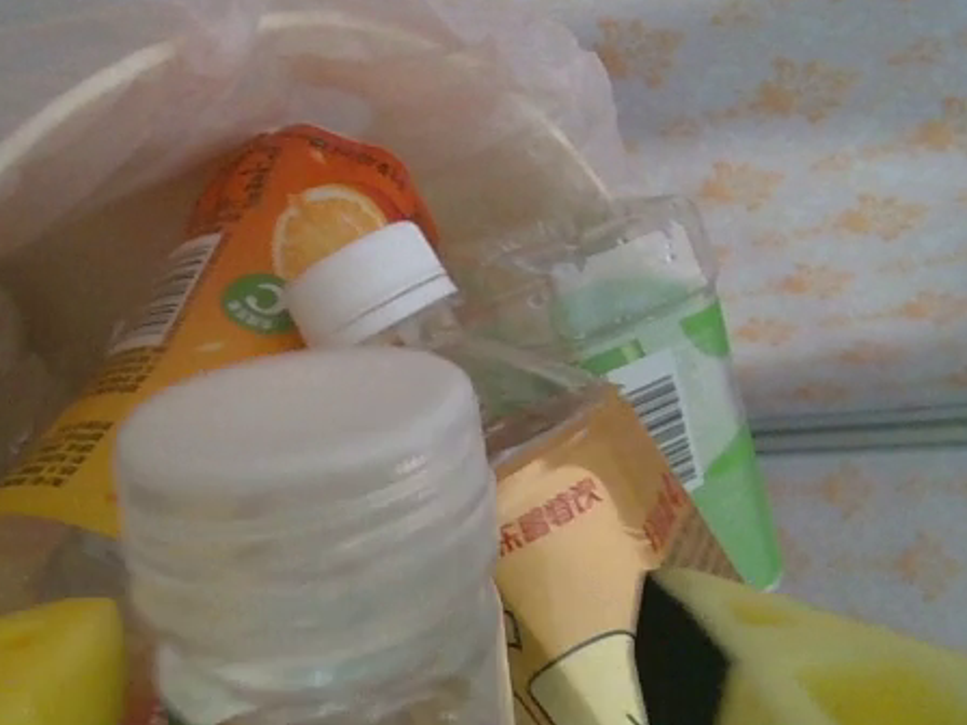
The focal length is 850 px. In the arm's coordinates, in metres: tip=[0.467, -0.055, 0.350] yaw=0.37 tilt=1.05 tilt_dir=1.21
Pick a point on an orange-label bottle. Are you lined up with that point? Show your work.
Orange-label bottle: pixel (301, 190)
Where the gripper would land if lowered vertically: (375, 616)
Error right in the picture ~ 0.049 m, after correcting for the viewing angle (in raw pixels, the point is left of the landing spot)
Error up in the picture ~ 0.083 m
Picture right, in the arm's axes = (cos(yaw), sin(yaw)) = (cos(0.37), sin(0.37)) = (0.932, 0.362)
Picture up, in the arm's axes = (-sin(yaw), cos(yaw)) = (-0.362, 0.932)
Move = error right * picture right + error up * picture up = 0.049 * (0.932, 0.362) + 0.083 * (-0.362, 0.932) = (0.016, 0.095) m
Goal = tip + move = (0.467, -0.055) + (0.016, 0.095) = (0.483, 0.040) m
Distance to move = sqrt(0.016**2 + 0.095**2) = 0.096 m
Lined up (within 0.02 m)? 0.096 >= 0.02, so no
